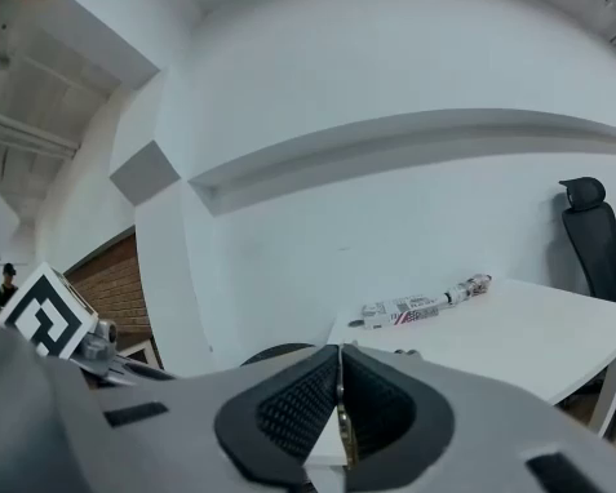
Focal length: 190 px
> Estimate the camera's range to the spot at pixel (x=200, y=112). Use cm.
81.1
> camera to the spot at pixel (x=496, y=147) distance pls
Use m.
0.603
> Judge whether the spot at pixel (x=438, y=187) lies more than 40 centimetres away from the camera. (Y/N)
Y
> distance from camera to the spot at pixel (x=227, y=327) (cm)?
87.0
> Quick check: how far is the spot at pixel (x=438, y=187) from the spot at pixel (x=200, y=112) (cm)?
115.6
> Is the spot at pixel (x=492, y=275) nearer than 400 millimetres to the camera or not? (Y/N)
N
